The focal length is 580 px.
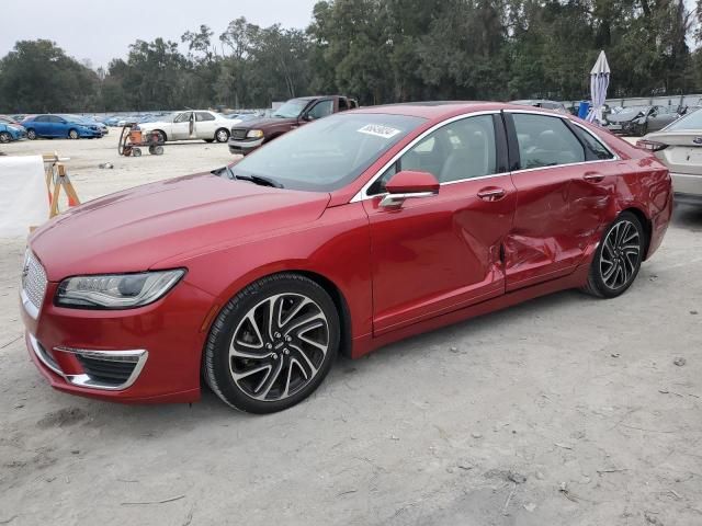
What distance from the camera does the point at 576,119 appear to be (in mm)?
4395

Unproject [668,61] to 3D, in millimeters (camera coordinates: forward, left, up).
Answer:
(45375, -24877, 15769)

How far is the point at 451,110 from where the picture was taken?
3.70 meters

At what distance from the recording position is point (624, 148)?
15.2 ft

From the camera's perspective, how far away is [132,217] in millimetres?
2996

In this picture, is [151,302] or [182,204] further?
[182,204]

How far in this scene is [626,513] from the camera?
2.25 meters

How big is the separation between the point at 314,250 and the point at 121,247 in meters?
0.90

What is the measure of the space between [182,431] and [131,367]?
0.48 metres

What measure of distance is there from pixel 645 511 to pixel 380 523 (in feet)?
3.40

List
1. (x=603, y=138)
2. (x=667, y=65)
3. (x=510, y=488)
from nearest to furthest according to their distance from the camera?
(x=510, y=488) < (x=603, y=138) < (x=667, y=65)

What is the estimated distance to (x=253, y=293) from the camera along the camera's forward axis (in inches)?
107

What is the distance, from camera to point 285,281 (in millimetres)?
2830

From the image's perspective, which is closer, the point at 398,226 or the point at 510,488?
the point at 510,488

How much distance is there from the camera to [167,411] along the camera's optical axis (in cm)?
302

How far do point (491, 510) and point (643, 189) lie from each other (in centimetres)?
326

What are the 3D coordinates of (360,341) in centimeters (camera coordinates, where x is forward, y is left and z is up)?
(318, -5, -43)

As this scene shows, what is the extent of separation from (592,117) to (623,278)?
1240 centimetres

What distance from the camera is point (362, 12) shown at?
67875 mm

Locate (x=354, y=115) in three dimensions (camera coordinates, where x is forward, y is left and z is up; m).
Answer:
(4.05, -0.03, 1.03)

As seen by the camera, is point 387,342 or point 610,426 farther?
point 387,342

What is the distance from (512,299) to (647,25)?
161 ft

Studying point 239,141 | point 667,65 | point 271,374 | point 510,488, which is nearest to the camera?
point 510,488
